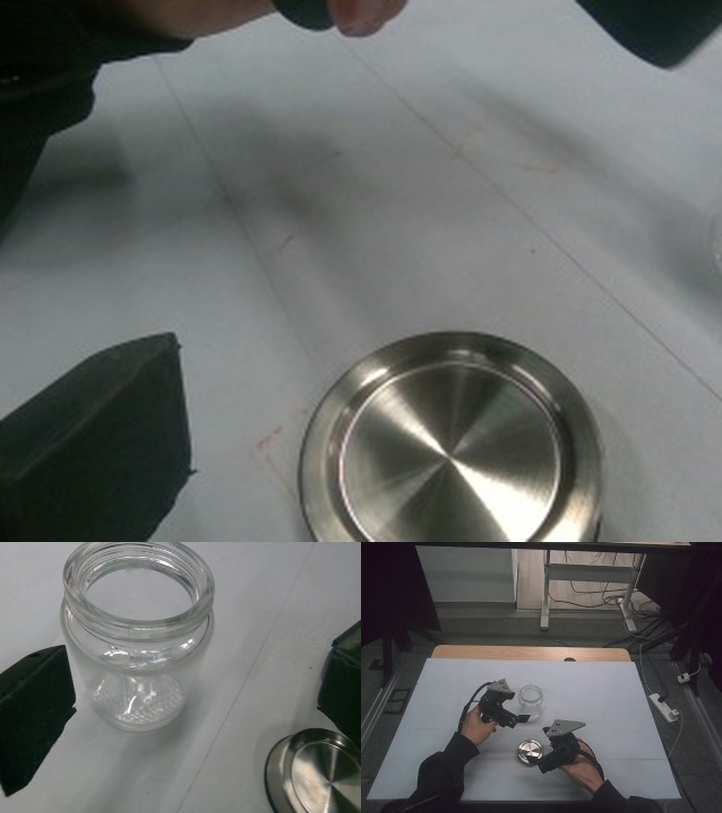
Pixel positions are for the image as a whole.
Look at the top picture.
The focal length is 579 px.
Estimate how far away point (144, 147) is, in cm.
26.6
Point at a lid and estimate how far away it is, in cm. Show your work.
Location: (449, 471)
Edge pixels: (301, 485), (600, 485)
Apparent span = 600 - 301 = 299 px
Real span ≈ 6.8 cm
Distance from the camera = focal length × real span / apparent span = 579 × 6.8 / 299 = 13.2 cm
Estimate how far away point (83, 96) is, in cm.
19.9
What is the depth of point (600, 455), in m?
0.129
